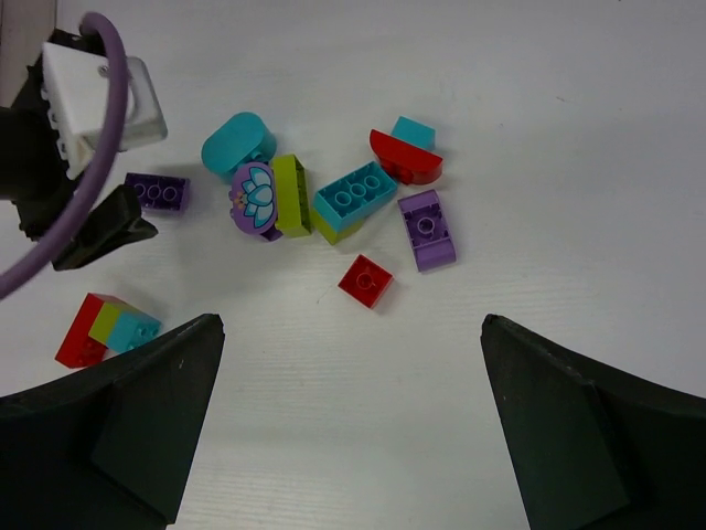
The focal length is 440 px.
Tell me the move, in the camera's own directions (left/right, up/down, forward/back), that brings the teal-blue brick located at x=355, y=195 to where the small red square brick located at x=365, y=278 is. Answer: Right: 0.008m, down: 0.065m and forward: 0.005m.
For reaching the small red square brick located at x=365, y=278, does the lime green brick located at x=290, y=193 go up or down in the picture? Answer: Down.
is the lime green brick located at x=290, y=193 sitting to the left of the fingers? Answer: Yes.
